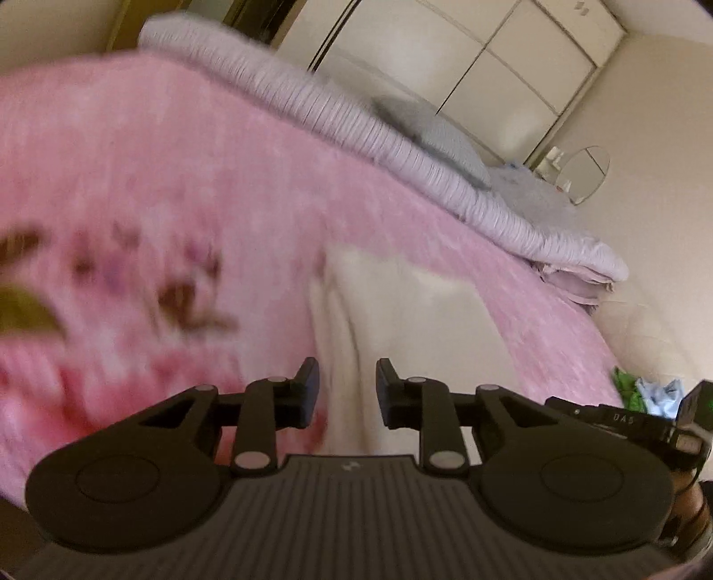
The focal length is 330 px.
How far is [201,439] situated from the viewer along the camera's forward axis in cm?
7.1

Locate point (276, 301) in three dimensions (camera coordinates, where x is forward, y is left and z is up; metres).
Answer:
(0.298, 0.064, -0.005)

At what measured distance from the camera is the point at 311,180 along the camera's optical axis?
0.572 m

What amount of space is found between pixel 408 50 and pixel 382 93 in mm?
346

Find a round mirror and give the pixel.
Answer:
[584,174]

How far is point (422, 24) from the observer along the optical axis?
1.555 metres

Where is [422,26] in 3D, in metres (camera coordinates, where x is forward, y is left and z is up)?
(1.566, -0.451, 1.656)

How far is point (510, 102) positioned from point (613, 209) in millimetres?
1015

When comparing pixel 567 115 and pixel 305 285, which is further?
pixel 567 115

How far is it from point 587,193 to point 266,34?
8.934ft

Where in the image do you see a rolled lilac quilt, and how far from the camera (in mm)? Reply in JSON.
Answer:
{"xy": [357, 116], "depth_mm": 805}

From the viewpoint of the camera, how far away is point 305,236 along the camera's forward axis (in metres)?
0.421

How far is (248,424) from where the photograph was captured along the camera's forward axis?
76 mm

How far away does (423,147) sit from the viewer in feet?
2.930

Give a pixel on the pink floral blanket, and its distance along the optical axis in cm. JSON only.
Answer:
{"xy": [178, 179], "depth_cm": 35.6}

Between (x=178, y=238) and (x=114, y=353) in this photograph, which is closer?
(x=114, y=353)

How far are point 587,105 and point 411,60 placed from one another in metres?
1.345

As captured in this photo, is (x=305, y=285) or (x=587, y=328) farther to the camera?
(x=587, y=328)

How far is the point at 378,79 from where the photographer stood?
5.962 feet

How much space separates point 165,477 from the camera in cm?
5.2

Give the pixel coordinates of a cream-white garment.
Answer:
(401, 321)
